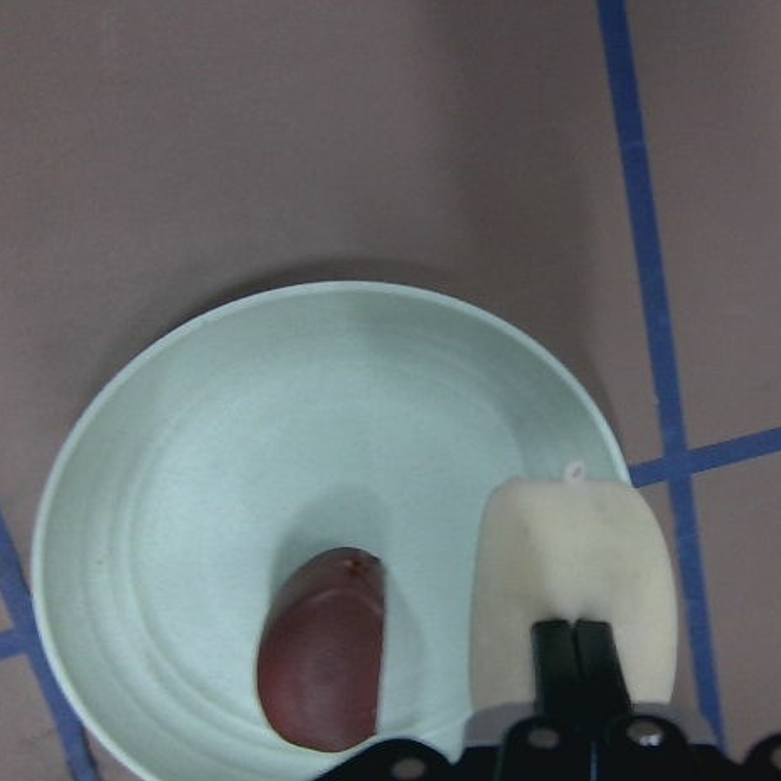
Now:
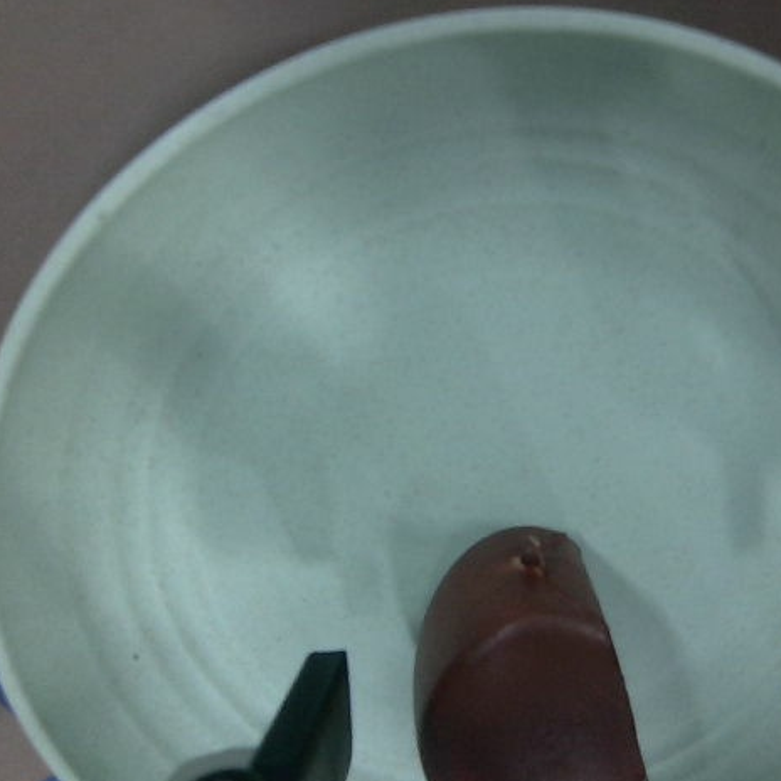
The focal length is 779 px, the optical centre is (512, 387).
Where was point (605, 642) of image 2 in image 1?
[381, 617]
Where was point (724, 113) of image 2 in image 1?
[520, 362]
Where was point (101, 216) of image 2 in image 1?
[202, 319]
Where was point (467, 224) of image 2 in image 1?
[379, 373]
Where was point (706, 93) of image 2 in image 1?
[512, 351]
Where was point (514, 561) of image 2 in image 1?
[347, 562]
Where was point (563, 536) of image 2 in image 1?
[378, 560]
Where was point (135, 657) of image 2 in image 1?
[100, 559]
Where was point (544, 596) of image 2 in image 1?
[356, 582]
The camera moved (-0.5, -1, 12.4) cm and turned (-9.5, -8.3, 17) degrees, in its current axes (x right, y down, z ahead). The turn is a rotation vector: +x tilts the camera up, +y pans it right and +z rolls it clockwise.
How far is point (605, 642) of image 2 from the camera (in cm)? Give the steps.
Match in image 1: (381, 617)
Lens distortion: small
Without the rotation = (381, 617) rotated by (9.5, 8.3, -17) degrees = (547, 493)
Disparity in y = 493 − 642 = -149 px
Pixels from centre = 493 − 387 = 106 px
Depth = (focal length × move down − pixels from centre × move ahead) ÷ disparity = (779 × (-1) − 106 × 12.4) ÷ (-149) = (-779 − 1314.4) ÷ (-149) = -2093.4 ÷ (-149) = 14.0 cm
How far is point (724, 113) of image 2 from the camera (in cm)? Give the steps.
Match in image 1: (520, 362)
Lens distortion: small
Without the rotation = (520, 362) rotated by (9.5, 8.3, -17) degrees = (606, 213)
Disparity in x = 606 − 724 = -118 px
Pixels from centre = 606 − 512 = 94 px
Depth = (focal length × move right − pixels from centre × move ahead) ÷ disparity = (779 × (-0.5) − 94 × 12.4) ÷ (-118) = (-389.5 − 1165.6) ÷ (-118) = -1555.1 ÷ (-118) = 13.2 cm
